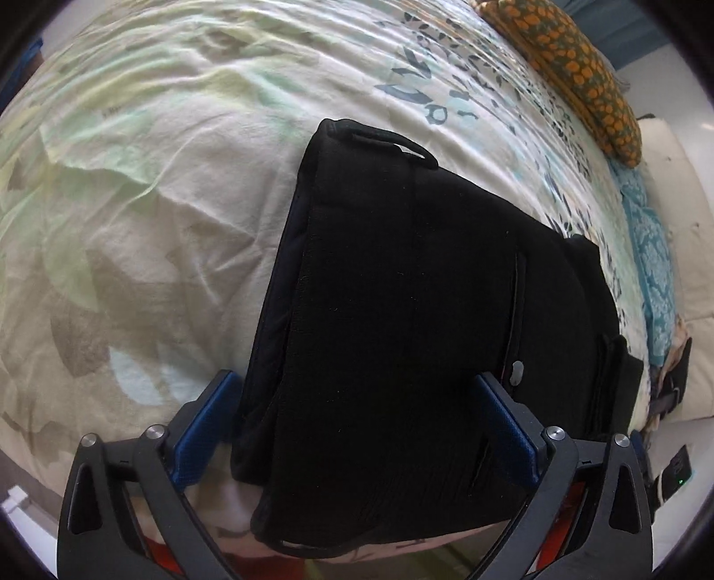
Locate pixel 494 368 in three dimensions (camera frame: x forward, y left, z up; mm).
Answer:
(103, -60, -31)

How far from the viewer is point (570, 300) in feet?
0.45

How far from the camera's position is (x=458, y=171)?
178mm

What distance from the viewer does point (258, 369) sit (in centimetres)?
9.4

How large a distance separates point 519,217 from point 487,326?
2.54 inches

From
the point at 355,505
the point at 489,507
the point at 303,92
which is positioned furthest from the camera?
the point at 303,92

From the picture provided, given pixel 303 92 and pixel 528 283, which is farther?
pixel 303 92

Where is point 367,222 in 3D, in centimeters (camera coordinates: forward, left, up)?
(8.0, -0.4, 2.1)

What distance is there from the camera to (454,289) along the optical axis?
95 mm

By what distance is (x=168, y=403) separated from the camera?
0.278ft

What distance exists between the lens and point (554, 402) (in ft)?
0.39

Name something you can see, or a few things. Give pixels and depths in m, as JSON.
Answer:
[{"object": "pants", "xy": [401, 312], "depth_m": 0.083}]

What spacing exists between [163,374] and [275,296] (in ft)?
0.19

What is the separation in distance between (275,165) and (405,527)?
0.18 meters

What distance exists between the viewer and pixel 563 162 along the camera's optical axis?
0.33 metres

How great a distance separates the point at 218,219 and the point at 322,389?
0.278ft

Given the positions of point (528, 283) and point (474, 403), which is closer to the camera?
point (474, 403)

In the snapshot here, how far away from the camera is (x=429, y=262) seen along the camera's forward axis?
0.09 meters
